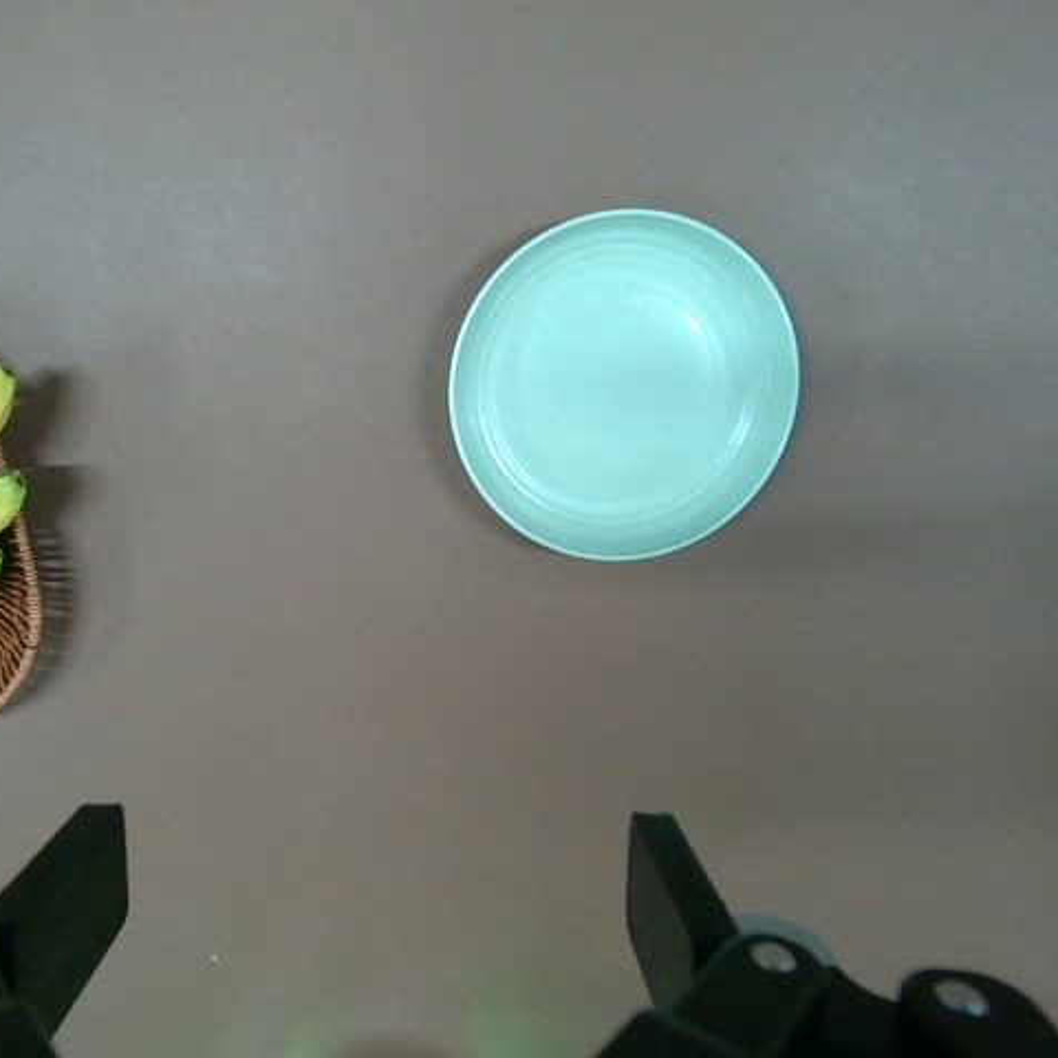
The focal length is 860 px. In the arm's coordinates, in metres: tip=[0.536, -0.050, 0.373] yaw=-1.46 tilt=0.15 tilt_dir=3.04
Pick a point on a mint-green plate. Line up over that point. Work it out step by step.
Mint-green plate: pixel (624, 373)
Where the gripper would land: (434, 498)
Offset right in the picture ≈ 0.113 m
Offset up in the picture ≈ 0.075 m
Picture right, in the arm's axes = (cos(yaw), sin(yaw)) = (cos(-1.46), sin(-1.46)) = (0.111, -0.994)
Picture up, in the arm's axes = (-sin(yaw), cos(yaw)) = (0.994, 0.111)
Move = offset right × picture right + offset up × picture up = 0.113 × (0.111, -0.994) + 0.075 × (0.994, 0.111) = (0.087, -0.104) m
New position = tip + move = (0.536, -0.050) + (0.087, -0.104) = (0.623, -0.154) m
Distance to move = √(0.087² + (-0.104)²) = 0.136 m
Lined up to begin with (within 0.02 m)? 0.136 ≥ 0.02, so no
